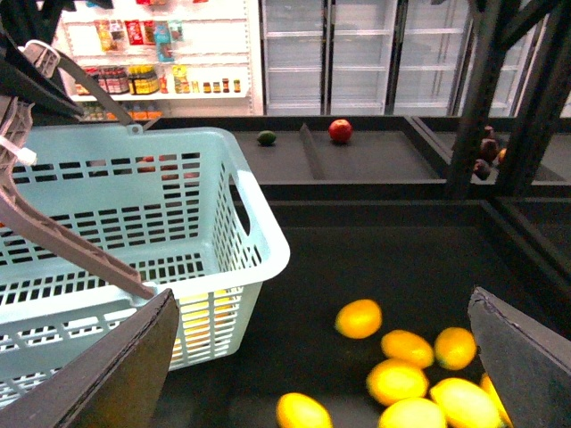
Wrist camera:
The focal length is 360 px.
Prompt: In the actual world, the basket near (263, 244) is how far from the spot at (45, 48)? [mm]
Response: 289

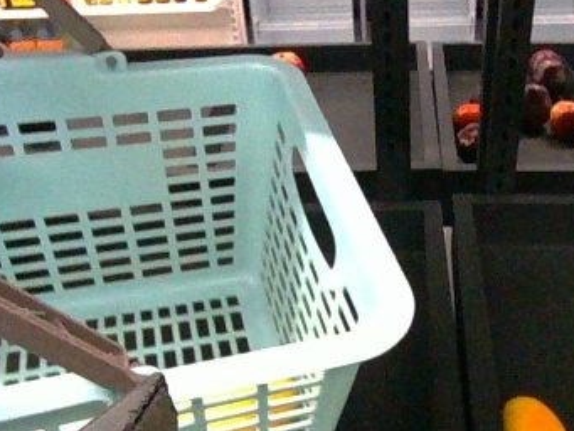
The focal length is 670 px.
Prompt: In the actual world, the spot at (110, 226) is how far from the spot at (219, 276)? [mm]
Response: 94

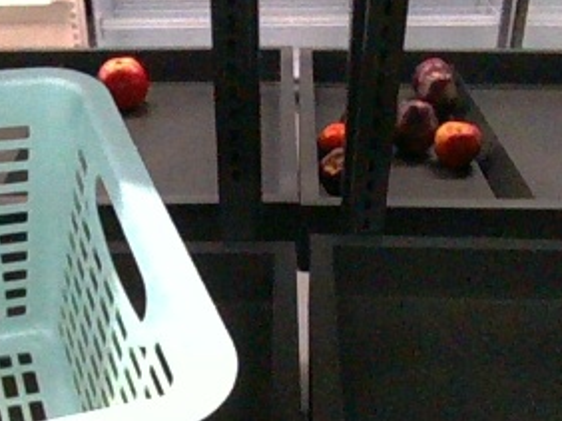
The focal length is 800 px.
Prompt: In the actual world, the spot at (252, 218) is how far from the spot at (136, 166)? [mm]
Response: 494

